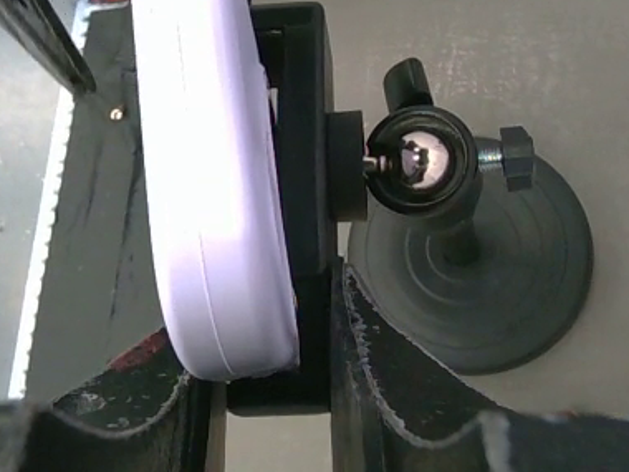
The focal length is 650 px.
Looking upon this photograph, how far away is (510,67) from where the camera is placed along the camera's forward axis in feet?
1.07

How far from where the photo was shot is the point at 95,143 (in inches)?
15.65

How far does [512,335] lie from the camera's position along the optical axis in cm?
29.5

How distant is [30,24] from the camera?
10.5 centimetres

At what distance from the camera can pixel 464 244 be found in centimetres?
30.1

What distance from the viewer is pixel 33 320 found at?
38.9 centimetres

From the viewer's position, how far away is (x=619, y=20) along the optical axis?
31.2 centimetres

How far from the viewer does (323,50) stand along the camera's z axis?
144 millimetres

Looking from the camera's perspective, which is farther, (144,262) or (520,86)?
(144,262)

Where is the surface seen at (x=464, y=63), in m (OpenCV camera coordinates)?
(0.078, -0.090, 0.334)

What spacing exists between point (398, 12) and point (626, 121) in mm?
132

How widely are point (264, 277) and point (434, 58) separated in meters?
0.30

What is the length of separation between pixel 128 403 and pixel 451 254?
0.803 feet

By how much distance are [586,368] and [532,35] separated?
0.537 feet

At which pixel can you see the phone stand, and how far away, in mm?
[502, 254], 302 mm

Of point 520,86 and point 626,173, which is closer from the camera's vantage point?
point 626,173

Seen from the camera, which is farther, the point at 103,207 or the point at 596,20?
the point at 103,207

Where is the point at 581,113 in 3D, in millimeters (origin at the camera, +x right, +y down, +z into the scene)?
(129, -59, 310)
